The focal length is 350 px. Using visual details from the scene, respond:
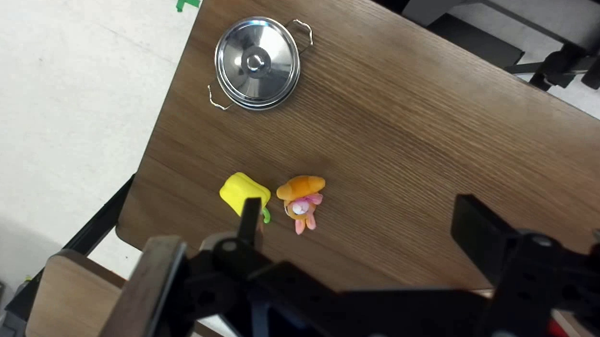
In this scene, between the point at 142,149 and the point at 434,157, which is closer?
the point at 434,157

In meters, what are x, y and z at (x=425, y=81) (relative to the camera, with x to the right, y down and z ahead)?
(0.148, -0.102, 0.416)

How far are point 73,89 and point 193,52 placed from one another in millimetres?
1215

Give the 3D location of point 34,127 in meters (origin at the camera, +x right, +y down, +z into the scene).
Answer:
(-1.106, -0.171, 1.473)

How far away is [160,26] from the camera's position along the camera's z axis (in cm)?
126.5

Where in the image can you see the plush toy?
(301, 187)

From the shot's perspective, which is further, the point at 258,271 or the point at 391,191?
the point at 391,191

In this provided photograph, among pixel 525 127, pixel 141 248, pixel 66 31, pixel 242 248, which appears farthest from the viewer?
pixel 66 31

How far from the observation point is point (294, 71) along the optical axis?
1.388 feet

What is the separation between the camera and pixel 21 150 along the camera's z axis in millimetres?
1514

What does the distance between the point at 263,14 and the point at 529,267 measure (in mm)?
415

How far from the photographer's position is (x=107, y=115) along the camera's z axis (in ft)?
4.577

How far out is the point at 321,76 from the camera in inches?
17.18

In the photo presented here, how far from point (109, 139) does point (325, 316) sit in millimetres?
1557

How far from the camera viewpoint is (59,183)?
59.91 inches

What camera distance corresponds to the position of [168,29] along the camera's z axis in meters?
1.263

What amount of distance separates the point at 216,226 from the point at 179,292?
422 millimetres

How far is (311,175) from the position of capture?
46.3 centimetres
